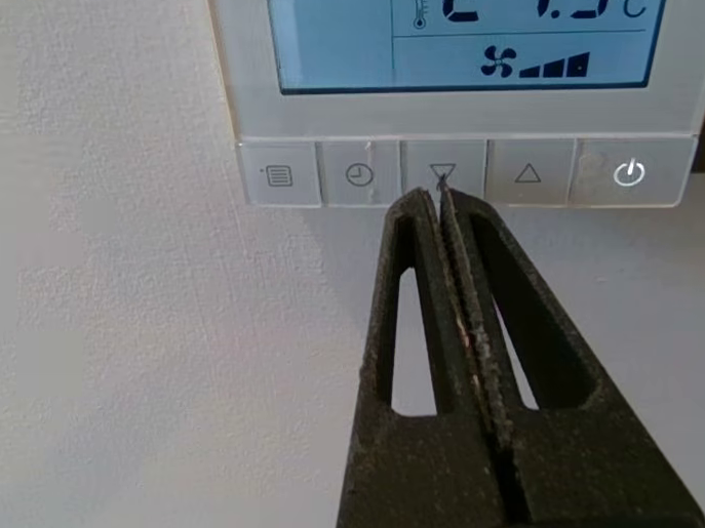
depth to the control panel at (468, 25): 11 cm
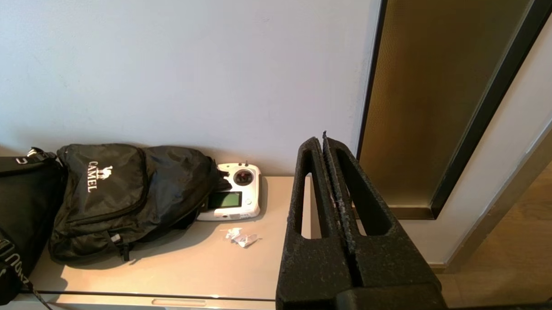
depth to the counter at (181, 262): 67 cm
